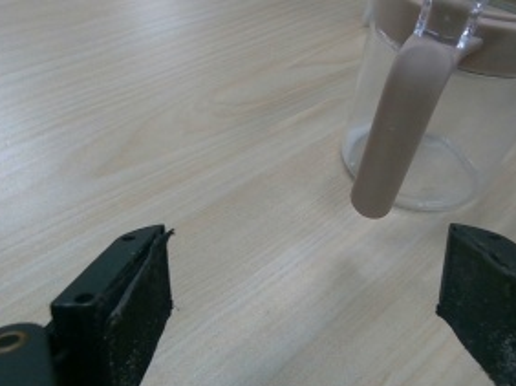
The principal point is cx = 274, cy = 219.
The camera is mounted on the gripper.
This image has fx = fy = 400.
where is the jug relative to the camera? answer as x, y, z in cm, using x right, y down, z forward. (6.4, -5.5, 13.4)
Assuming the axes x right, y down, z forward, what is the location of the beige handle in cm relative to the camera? (4.7, -5.0, 12.2)
